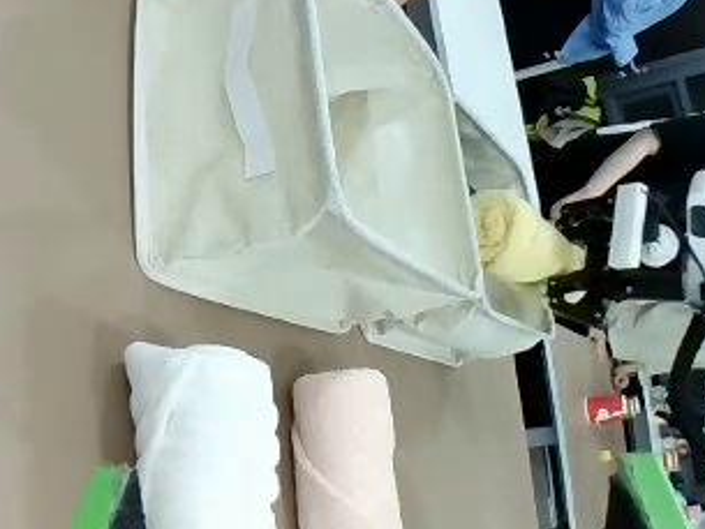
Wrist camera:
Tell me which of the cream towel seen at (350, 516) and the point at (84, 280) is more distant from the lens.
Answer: The cream towel seen at (350, 516).
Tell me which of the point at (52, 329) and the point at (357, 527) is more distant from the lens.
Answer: The point at (357, 527).
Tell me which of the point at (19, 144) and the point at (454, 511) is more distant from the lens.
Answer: The point at (454, 511).
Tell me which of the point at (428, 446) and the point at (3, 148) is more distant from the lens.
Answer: The point at (428, 446).
